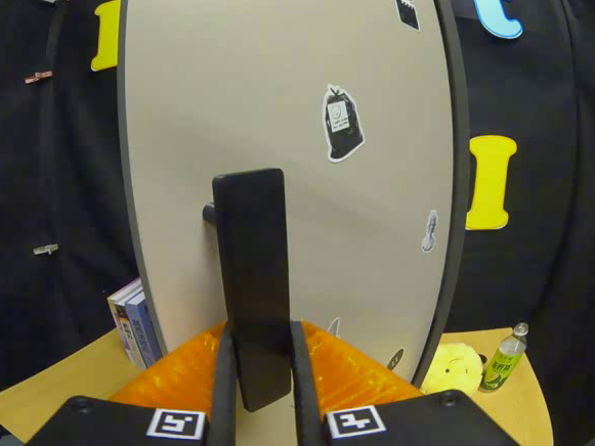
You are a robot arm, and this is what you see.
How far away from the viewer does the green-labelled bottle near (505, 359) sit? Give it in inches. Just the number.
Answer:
20.5
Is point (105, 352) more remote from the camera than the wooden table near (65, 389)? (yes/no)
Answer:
yes
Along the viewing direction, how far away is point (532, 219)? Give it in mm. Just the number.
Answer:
820
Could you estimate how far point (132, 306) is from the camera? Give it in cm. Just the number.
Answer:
58.4
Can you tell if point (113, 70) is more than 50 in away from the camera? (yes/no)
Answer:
no
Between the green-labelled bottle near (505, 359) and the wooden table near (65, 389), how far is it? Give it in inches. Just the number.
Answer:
35.9
